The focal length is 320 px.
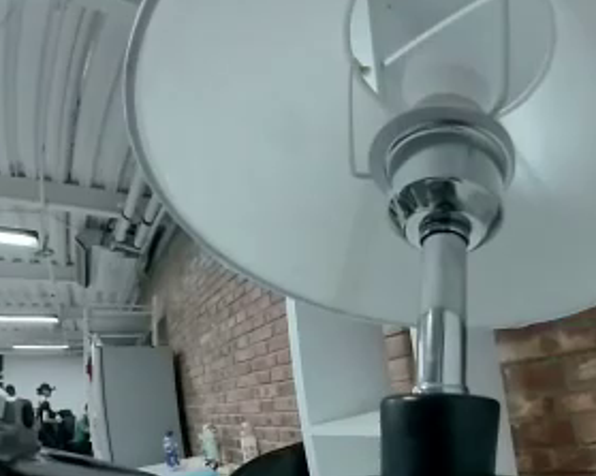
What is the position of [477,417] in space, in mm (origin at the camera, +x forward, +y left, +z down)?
(69, -46, 49)

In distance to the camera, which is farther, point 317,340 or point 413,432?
point 317,340

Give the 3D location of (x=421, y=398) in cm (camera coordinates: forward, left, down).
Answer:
(7.6, -3.1, 4.3)

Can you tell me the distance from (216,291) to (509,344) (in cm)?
155.4

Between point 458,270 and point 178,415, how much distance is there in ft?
8.12

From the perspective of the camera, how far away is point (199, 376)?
6.336 ft

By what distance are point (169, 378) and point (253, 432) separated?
114.7 cm

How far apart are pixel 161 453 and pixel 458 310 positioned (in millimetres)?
2440

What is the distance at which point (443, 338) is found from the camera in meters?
0.09

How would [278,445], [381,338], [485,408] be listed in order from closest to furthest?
1. [485,408]
2. [381,338]
3. [278,445]

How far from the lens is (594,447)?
29.9cm

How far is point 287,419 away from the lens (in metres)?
1.09

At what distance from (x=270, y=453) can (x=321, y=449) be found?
3.50 inches

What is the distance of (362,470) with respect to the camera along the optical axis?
1.646 ft

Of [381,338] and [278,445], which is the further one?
[278,445]

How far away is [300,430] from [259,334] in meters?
0.44

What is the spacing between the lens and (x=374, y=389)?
1.979ft

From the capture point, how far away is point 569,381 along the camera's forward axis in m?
0.38

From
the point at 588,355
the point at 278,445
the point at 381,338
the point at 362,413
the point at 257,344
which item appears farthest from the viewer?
the point at 257,344

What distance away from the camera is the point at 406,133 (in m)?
0.12

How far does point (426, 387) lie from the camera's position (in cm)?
8.1

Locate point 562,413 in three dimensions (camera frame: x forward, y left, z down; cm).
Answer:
(36.8, -44.0, 29.5)
